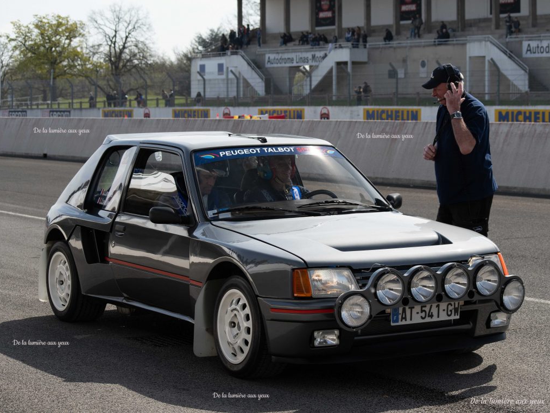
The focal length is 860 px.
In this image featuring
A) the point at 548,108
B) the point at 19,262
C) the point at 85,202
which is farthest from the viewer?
the point at 548,108

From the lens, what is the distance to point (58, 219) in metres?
6.85

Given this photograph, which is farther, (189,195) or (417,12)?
(417,12)

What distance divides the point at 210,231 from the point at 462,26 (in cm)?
5466

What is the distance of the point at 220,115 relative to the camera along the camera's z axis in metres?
49.0

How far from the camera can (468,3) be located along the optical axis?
2281 inches

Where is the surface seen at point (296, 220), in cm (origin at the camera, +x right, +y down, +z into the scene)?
(14, 9, 540)

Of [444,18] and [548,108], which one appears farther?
[444,18]

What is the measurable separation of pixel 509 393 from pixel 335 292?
1111 mm

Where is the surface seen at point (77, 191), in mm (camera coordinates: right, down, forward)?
(-1575, -123, 6868)

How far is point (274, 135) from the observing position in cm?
645

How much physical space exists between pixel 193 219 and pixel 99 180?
1.52 metres

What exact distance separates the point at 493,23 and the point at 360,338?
2087 inches

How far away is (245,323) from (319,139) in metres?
1.92

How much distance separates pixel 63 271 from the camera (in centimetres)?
674

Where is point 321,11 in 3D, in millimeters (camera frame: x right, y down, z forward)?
(3582, -15106, 66874)

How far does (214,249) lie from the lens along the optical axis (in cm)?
512

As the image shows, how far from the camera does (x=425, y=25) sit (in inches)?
2340

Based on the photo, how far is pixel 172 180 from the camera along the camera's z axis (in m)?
5.92

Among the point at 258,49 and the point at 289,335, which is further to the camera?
the point at 258,49

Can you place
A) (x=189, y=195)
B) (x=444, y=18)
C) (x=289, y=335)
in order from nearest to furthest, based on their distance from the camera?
(x=289, y=335) < (x=189, y=195) < (x=444, y=18)

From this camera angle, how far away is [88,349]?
5899 mm

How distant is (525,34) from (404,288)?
50.3 m
